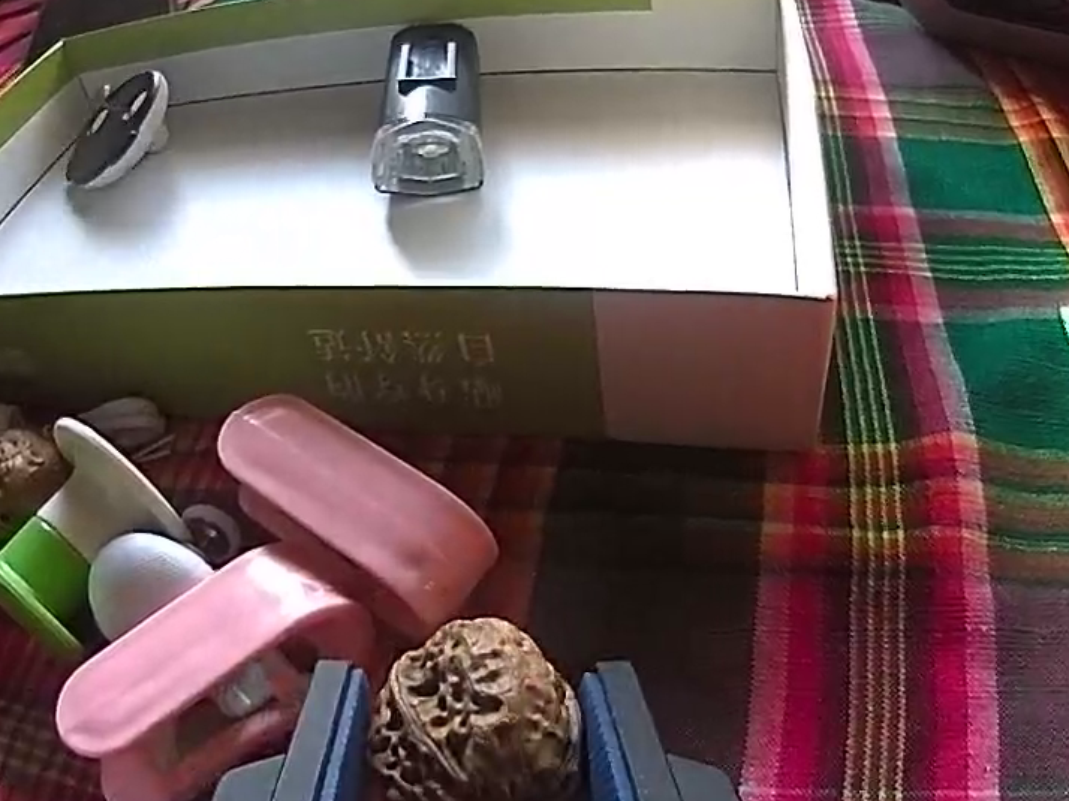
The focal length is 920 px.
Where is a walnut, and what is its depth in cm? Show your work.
Pixel: (473, 726)
Edge pixels: (384, 788), (569, 690)
Span in pixels = √((569 - 384)² + (788 - 690)²) = 209 px
True span ≈ 2.6 cm
Distance = focal length · true span / span in pixels = 920 · 2.6 / 209 = 11.4 cm
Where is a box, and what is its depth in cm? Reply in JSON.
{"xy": [590, 328], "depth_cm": 14.4}
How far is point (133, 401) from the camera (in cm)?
17.9
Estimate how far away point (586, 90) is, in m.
0.248
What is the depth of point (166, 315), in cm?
16.5
